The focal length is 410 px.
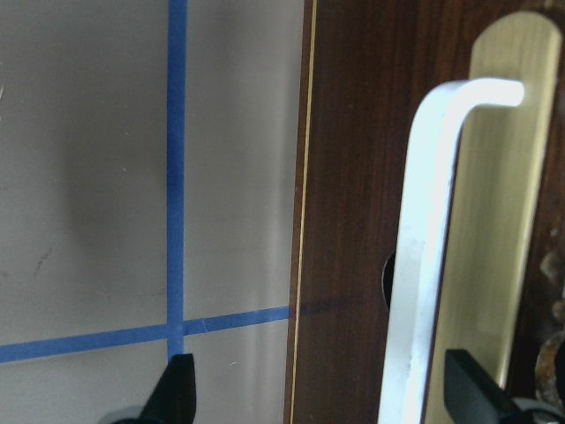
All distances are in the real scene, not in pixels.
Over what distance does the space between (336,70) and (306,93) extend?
1.32 inches

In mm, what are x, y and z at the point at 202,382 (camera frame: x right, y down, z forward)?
(-55, 112, 273)

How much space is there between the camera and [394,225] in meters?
0.189

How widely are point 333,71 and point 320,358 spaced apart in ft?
0.560

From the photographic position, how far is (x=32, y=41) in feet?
0.649

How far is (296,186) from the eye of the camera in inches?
10.69

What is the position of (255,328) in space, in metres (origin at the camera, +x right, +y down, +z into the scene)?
(-0.020, 0.079, 0.283)

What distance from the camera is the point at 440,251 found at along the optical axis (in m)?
0.124

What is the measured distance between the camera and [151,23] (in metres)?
0.219

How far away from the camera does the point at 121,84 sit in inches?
8.61

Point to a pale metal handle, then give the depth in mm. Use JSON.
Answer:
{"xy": [424, 264], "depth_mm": 123}

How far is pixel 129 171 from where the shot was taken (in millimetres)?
229

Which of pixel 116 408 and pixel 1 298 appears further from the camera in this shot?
pixel 116 408

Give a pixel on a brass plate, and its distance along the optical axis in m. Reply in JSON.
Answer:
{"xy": [503, 222], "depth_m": 0.128}

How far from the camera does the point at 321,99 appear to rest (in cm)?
23.9

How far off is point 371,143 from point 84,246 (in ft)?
0.536

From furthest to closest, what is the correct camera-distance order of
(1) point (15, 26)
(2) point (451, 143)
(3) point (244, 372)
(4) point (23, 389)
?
1. (3) point (244, 372)
2. (4) point (23, 389)
3. (1) point (15, 26)
4. (2) point (451, 143)

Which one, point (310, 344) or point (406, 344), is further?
point (310, 344)

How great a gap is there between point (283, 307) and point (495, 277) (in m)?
0.179
